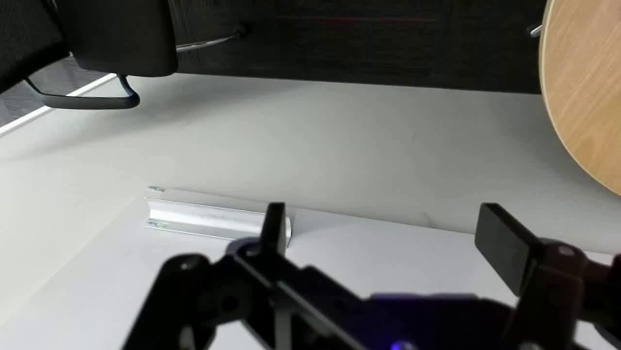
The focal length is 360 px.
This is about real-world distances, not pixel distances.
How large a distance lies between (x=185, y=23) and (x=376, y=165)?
1030 mm

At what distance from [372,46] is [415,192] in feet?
2.324

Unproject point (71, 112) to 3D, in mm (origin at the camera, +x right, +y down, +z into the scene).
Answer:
(-798, -212, 1174)

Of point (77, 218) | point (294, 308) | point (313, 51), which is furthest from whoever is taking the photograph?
point (313, 51)

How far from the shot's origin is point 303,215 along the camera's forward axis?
0.717 metres

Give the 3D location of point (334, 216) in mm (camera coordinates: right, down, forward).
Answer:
(41, 80, 711)

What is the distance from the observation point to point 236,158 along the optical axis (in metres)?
0.917

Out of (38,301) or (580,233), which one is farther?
(580,233)

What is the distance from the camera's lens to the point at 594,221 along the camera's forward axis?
2.278ft

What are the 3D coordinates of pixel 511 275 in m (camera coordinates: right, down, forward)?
(0.074, 0.037, 0.133)

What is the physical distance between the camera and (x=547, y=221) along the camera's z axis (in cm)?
69.9

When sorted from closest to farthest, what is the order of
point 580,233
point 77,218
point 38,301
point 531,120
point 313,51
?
point 38,301, point 580,233, point 77,218, point 531,120, point 313,51

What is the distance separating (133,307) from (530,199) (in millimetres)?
780

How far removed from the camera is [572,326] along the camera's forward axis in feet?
0.254

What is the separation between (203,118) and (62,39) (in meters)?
0.455

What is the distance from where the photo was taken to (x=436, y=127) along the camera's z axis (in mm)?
1007

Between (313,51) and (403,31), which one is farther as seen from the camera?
(313,51)

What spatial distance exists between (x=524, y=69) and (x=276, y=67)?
881 mm

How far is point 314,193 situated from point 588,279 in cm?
68.2

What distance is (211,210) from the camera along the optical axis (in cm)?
67.1

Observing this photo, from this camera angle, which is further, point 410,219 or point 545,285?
point 410,219

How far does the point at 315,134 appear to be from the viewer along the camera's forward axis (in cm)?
99.7

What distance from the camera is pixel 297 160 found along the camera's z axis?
896 mm
